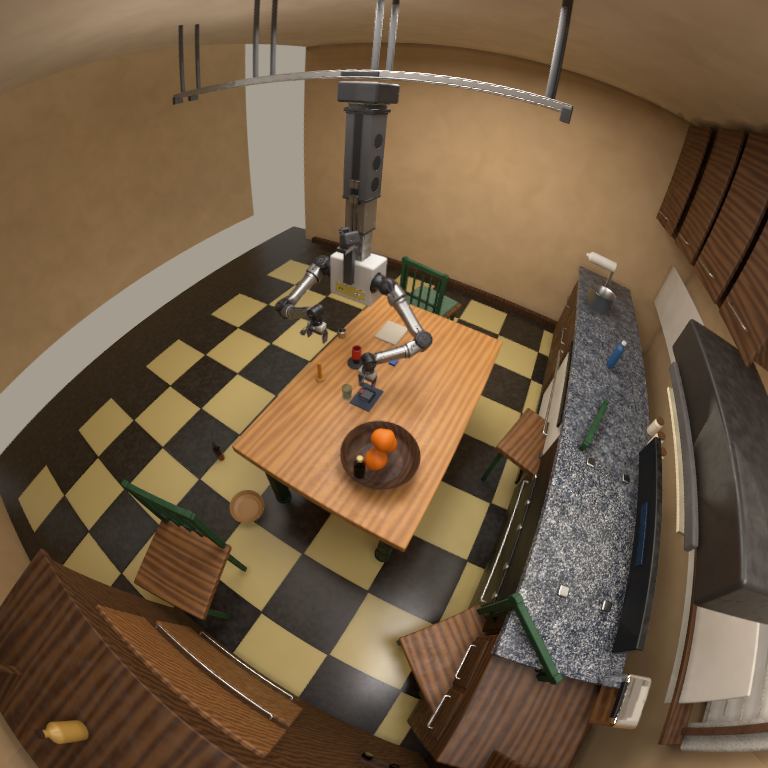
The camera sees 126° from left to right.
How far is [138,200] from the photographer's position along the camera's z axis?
354.3 cm

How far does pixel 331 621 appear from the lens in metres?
1.806

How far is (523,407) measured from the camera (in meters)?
3.117

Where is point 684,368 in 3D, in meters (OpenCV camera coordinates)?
(1.307, -0.067, 1.118)

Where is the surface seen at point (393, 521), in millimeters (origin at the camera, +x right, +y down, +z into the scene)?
(45, 646, 1550)

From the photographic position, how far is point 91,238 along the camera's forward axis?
3.151 metres

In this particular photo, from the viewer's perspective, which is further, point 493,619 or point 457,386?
point 457,386

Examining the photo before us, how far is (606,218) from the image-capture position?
2896mm

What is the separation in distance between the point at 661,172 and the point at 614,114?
743 millimetres

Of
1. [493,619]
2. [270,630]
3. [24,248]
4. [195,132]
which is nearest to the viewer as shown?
[493,619]

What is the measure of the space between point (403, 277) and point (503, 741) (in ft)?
10.518

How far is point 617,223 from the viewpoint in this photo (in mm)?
2859

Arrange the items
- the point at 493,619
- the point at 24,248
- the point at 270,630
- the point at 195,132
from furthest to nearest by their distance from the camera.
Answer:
the point at 195,132
the point at 24,248
the point at 270,630
the point at 493,619

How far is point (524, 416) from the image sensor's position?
2.386 meters

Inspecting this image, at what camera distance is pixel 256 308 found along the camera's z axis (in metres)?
3.788

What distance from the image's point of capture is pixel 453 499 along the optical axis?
245.5 cm

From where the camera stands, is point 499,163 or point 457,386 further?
point 499,163

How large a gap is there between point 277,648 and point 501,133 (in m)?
4.830

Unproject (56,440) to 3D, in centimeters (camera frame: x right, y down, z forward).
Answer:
(-323.3, 55.8, 232.4)

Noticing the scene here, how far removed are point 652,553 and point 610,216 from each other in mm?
3309

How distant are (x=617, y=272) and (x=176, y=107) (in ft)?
20.260

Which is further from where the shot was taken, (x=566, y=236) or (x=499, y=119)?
(x=566, y=236)

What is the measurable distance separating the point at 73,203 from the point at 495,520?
18.693 ft
